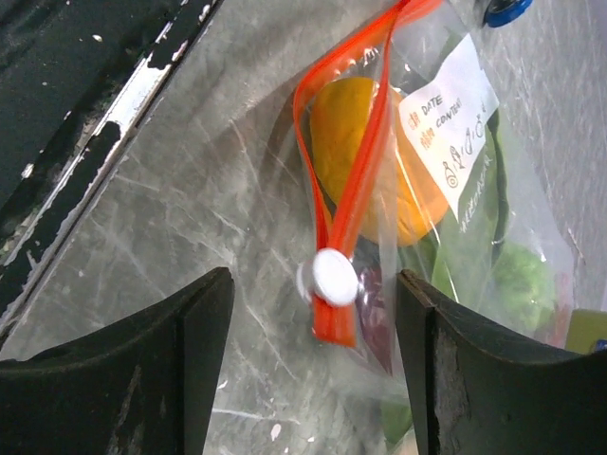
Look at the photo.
Looking at this photo, is point (x=164, y=421) or point (x=406, y=113) farther from where the picture was taken?
Point (x=406, y=113).
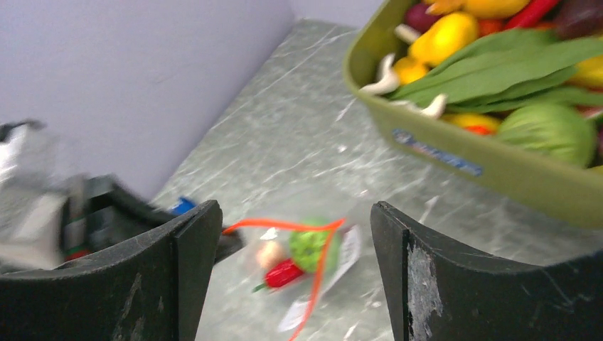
Looking at this photo, is point (x=240, y=44) or point (x=1, y=153) farther from where the picture was taken?
Point (x=240, y=44).
